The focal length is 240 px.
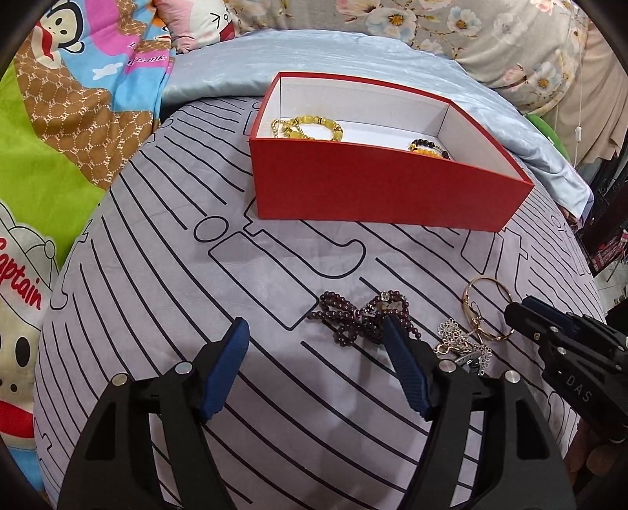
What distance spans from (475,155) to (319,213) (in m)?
0.204

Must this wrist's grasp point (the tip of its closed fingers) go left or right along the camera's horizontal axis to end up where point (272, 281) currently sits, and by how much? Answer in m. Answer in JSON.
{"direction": "left", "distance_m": 0.025}

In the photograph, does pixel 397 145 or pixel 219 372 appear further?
pixel 397 145

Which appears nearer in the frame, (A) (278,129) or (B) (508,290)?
(B) (508,290)

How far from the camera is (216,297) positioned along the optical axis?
0.136 metres

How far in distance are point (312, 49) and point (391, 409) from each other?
723 millimetres

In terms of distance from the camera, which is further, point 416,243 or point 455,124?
point 455,124

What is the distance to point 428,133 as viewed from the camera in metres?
0.285

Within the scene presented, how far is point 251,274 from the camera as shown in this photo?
0.147 m

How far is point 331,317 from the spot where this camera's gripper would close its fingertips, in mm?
11

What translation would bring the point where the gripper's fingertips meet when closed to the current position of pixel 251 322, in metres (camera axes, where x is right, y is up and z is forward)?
(-0.036, -0.004, 0.000)

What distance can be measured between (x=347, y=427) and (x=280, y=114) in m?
0.310

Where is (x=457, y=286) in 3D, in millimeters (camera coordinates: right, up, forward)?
(106, -23, 155)

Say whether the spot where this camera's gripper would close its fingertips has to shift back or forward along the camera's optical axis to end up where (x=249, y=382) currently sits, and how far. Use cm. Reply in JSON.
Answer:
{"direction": "back", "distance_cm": 1.8}

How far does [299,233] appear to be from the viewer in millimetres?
168

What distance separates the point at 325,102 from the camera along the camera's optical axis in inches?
9.99

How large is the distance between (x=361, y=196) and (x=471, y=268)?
107 mm

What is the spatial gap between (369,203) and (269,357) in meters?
0.117

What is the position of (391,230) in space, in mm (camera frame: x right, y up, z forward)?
(59, 19, 177)

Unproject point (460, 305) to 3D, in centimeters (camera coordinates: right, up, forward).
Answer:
(10.4, -3.6, 14.7)

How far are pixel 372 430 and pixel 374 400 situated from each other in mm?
18

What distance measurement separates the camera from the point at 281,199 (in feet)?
0.512

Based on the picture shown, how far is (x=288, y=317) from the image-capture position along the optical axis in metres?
0.135

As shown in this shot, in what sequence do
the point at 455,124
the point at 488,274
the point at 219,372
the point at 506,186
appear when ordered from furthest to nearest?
1. the point at 455,124
2. the point at 488,274
3. the point at 506,186
4. the point at 219,372

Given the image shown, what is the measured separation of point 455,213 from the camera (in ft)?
0.552

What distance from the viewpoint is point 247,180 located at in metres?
0.197

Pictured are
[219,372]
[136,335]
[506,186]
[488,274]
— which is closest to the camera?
[219,372]
